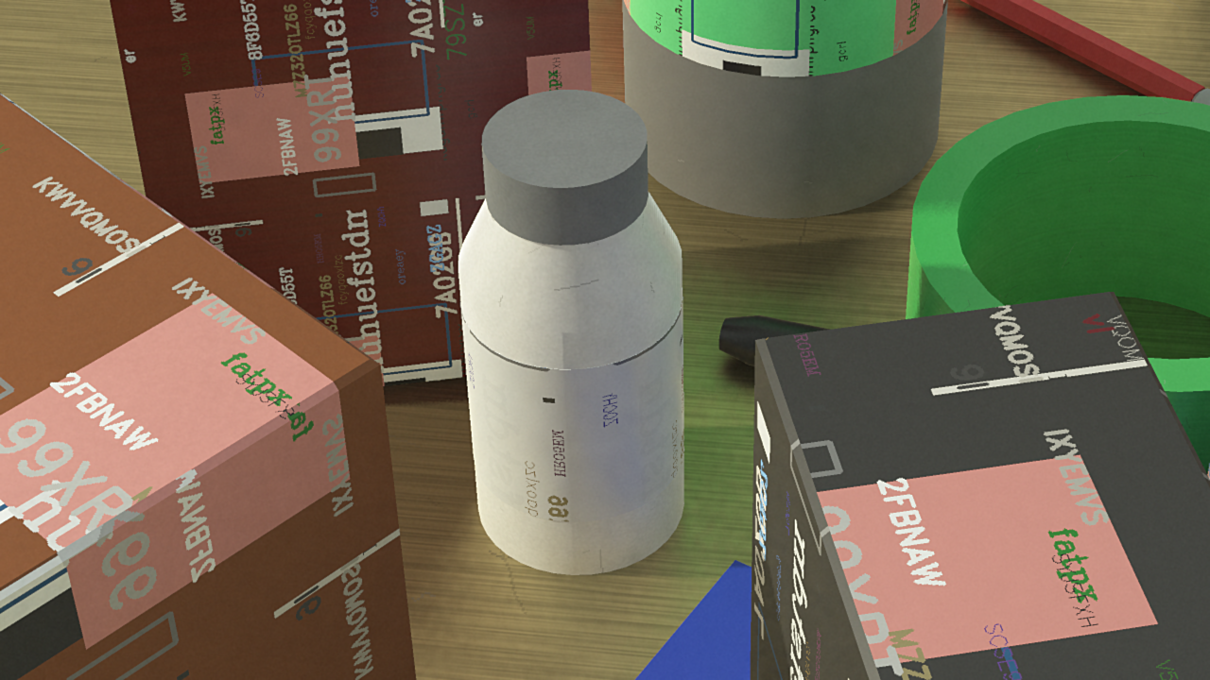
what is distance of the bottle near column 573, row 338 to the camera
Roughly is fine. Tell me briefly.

The depth is 462 millimeters.

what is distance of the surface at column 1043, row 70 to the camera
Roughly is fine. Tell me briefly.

The depth is 629 millimeters.

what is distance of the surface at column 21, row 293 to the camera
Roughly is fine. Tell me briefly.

The depth is 284 millimeters.

